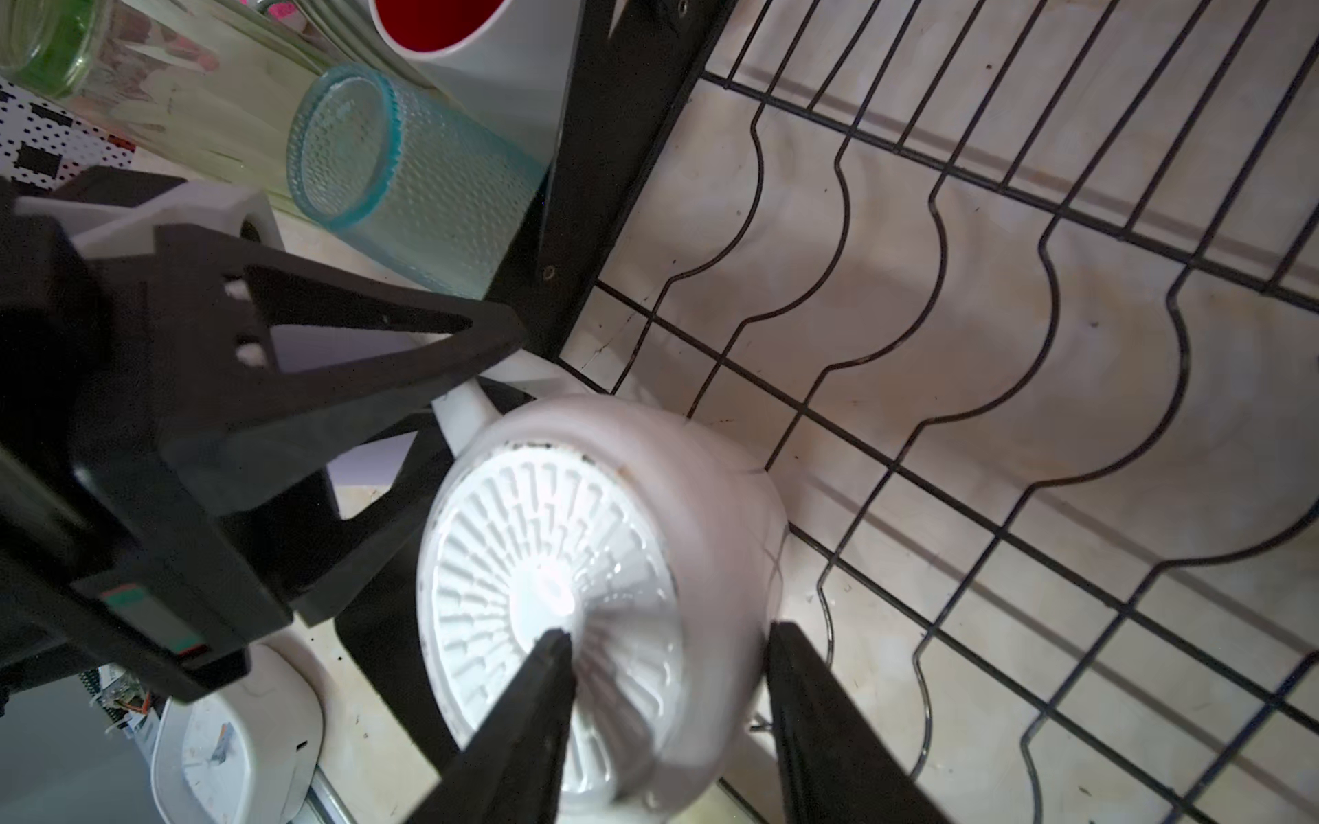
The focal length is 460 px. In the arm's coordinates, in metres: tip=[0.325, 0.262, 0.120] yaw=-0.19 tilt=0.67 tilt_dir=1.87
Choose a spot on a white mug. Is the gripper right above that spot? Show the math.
White mug: pixel (553, 570)
Spot straight below the gripper: (667, 668)
Gap right in the picture ≈ -0.023 m
Gap up in the picture ≈ 0.018 m
Picture right, in the arm's axes = (cos(yaw), sin(yaw)) = (cos(-0.19), sin(-0.19)) = (0.982, -0.189)
Picture up, in the arm's axes = (-sin(yaw), cos(yaw)) = (0.189, 0.982)
Move = gap right × picture right + gap up × picture up = -0.023 × (0.982, -0.189) + 0.018 × (0.189, 0.982) = (-0.019, 0.022) m
Goal = tip + move = (0.325, 0.262) + (-0.019, 0.022) = (0.306, 0.284) m
Distance to move = √((-0.019)² + 0.022²) = 0.029 m
Lined up (within 0.02 m)? 0.029 ≥ 0.02, so no
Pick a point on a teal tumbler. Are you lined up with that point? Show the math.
Teal tumbler: pixel (409, 193)
Spot straight below the gripper: (667, 668)
Gap right in the picture ≈ -0.102 m
Gap up in the picture ≈ 0.125 m
Picture right, in the arm's axes = (cos(yaw), sin(yaw)) = (cos(-0.19), sin(-0.19)) = (0.982, -0.189)
Picture up, in the arm's axes = (-sin(yaw), cos(yaw)) = (0.189, 0.982)
Move = gap right × picture right + gap up × picture up = -0.102 × (0.982, -0.189) + 0.125 × (0.189, 0.982) = (-0.077, 0.142) m
Goal = tip + move = (0.325, 0.262) + (-0.077, 0.142) = (0.248, 0.404) m
Distance to move = √((-0.077)² + 0.142²) = 0.162 m
Lined up (within 0.02 m)? 0.162 ≥ 0.02, so no
